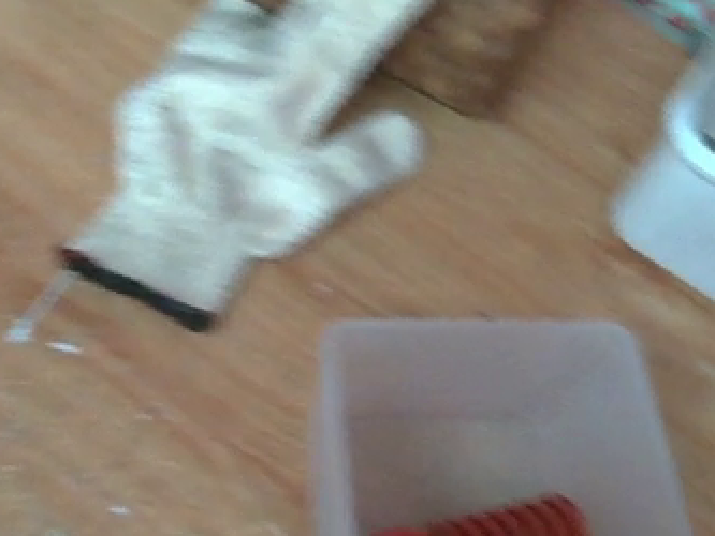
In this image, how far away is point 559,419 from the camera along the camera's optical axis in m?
0.326

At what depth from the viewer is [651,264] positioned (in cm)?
41.0

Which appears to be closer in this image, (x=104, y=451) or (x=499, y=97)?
(x=104, y=451)

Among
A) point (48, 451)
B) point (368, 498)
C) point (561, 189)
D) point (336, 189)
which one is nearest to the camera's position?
point (48, 451)

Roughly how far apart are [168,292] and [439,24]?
0.166 meters

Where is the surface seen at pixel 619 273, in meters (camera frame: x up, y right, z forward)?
(-0.003, 0.118, 0.402)

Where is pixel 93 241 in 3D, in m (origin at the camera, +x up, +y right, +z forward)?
(0.011, -0.109, 0.335)

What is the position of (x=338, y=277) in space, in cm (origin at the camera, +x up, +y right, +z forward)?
(-0.5, -0.9, 36.3)

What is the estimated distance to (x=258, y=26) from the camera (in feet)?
1.327

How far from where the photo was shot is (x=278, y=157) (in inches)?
14.67

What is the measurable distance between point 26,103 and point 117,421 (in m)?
0.159

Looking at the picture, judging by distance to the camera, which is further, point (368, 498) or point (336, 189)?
point (336, 189)

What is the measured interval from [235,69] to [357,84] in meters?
0.075

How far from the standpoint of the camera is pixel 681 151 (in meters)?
0.354

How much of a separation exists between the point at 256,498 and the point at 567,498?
114 mm

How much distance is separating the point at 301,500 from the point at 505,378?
88mm

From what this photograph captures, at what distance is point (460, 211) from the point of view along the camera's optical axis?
398mm

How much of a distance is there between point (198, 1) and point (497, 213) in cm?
18.3

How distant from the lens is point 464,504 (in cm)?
32.4

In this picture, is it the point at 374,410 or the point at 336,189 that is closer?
the point at 374,410

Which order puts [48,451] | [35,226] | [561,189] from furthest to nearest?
[561,189]
[35,226]
[48,451]

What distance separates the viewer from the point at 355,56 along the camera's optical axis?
1.171ft

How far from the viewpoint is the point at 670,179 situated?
368mm
